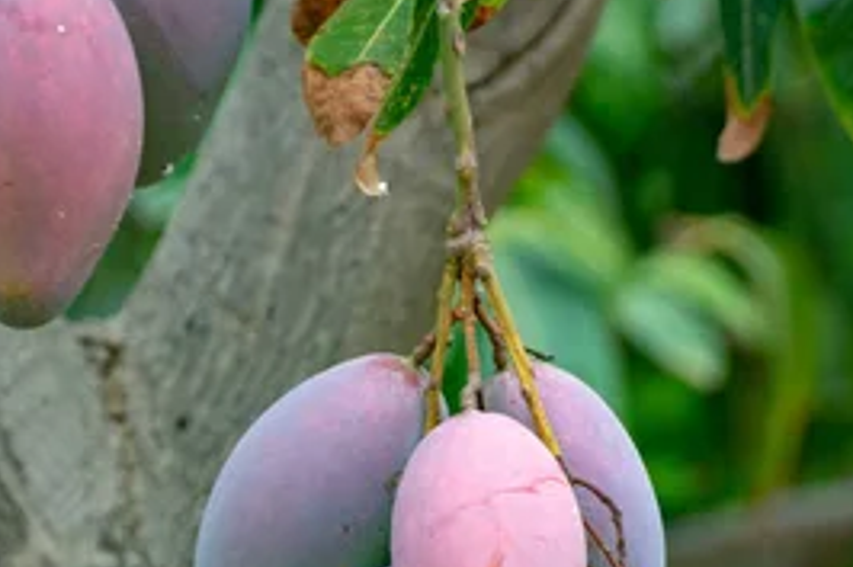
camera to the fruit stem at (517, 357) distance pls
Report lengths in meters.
~1.077 m
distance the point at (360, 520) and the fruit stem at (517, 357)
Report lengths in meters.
~0.066 m
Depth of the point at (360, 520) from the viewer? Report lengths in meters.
~1.104 m
